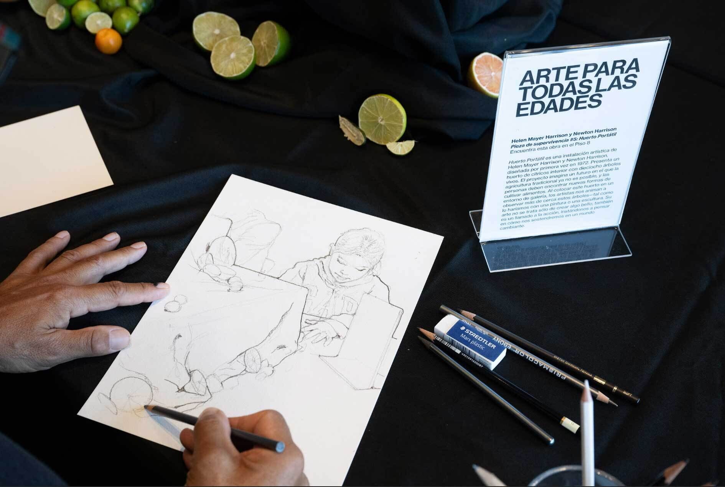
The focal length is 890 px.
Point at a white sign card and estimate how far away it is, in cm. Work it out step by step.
Location: (569, 135)
Opposite edges: (507, 238), (626, 41)
Apparent span = sqrt((626 - 507)**2 + (238 - 41)**2) = 230 px
Real span ~ 20.6 cm
Distance = focal length * real span / apparent span = 890 * 20.6 / 230 = 79.7 cm
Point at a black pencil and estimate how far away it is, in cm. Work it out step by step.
Location: (551, 356)
Opposite edges: (460, 309), (638, 401)
Apparent span = sqrt((638 - 460)**2 + (401 - 309)**2) = 200 px
Real span ~ 17.3 cm
Distance = focal length * real span / apparent span = 890 * 17.3 / 200 = 77.0 cm
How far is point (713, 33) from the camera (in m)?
1.025
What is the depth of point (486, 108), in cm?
93.4
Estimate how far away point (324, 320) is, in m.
0.799
